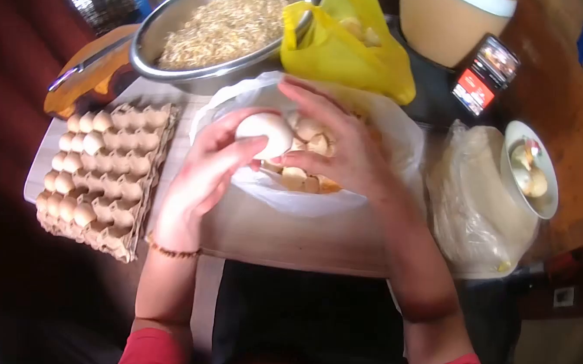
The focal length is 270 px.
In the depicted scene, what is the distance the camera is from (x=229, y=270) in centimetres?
58.5

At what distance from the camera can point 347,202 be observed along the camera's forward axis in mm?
341

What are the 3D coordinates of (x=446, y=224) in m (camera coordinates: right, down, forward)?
(0.219, 0.060, 0.326)

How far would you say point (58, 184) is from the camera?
1.241 ft

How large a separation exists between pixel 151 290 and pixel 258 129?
0.24m

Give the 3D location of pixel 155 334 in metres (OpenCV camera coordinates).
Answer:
(-0.154, 0.179, 0.243)

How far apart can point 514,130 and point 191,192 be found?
0.43 metres

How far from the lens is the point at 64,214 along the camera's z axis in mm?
356

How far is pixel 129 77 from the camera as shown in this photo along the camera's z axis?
0.55 m

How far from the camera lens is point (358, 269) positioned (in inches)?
13.14

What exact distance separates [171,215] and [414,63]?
1.669 ft

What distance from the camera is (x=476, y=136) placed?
322mm

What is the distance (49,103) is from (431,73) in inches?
38.56

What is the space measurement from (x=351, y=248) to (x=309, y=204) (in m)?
0.08

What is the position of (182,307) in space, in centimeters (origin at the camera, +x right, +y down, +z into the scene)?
(-13.6, 16.2, 29.3)

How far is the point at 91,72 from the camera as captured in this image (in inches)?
20.11

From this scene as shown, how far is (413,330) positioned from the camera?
0.951 feet

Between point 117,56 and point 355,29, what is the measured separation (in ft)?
1.93
